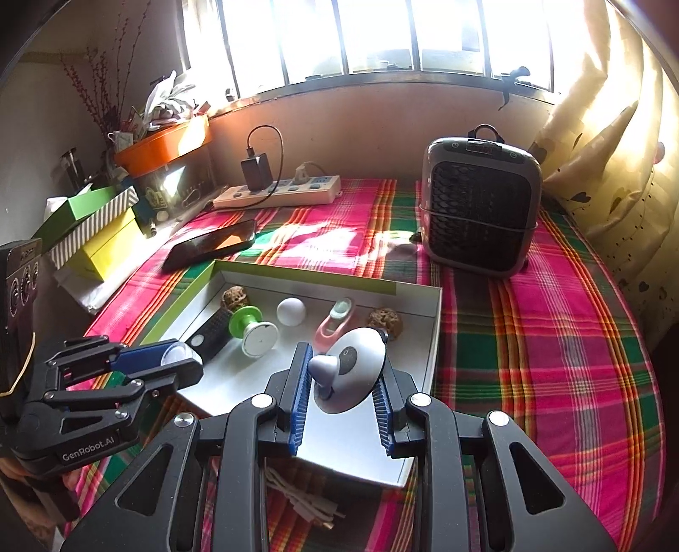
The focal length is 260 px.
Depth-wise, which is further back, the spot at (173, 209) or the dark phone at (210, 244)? It's the spot at (173, 209).
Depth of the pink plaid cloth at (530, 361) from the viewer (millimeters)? It's about 167 mm away.
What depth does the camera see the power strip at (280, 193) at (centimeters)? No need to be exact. Somewhere near 43 cm.
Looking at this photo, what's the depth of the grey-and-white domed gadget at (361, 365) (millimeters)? It's about 94 mm away.
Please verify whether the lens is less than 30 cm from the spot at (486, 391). yes
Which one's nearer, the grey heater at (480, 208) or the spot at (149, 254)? Pretty sure it's the grey heater at (480, 208).
